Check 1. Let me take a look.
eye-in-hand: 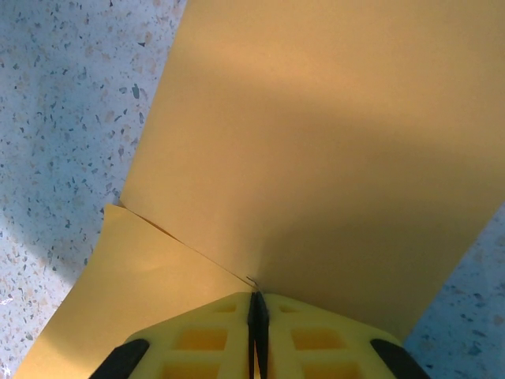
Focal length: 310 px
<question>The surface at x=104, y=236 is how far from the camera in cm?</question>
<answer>The surface at x=104, y=236 sits about 11.6 cm away.</answer>
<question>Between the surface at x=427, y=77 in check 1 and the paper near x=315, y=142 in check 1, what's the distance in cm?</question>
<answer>approx 3.0 cm</answer>
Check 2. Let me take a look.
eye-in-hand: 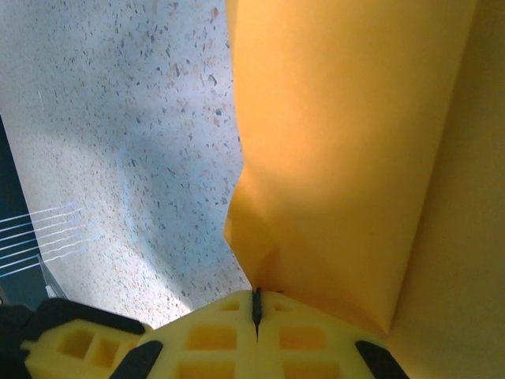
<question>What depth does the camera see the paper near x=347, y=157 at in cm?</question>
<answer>I'd say 7.2 cm.</answer>
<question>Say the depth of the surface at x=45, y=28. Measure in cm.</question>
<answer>22.2 cm from the camera.</answer>
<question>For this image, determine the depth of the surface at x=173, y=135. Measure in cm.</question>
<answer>Around 13.0 cm.</answer>
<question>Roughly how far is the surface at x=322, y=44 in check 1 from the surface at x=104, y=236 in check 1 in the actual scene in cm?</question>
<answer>Around 9.9 cm, point to point.</answer>
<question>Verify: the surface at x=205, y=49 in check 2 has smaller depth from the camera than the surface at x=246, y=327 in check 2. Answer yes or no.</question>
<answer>no</answer>
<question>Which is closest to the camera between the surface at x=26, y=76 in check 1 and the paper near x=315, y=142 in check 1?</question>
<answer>Should be the paper near x=315, y=142 in check 1.</answer>
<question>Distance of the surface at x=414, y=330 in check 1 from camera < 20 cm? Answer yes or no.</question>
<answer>yes</answer>
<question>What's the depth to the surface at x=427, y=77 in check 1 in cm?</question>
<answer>Somewhere near 7.4 cm.</answer>
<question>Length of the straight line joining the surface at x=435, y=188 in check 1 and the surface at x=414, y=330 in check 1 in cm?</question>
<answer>Around 3.6 cm, point to point.</answer>
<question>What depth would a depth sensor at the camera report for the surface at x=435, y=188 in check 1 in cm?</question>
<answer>The camera is 7.4 cm from the surface at x=435, y=188 in check 1.</answer>
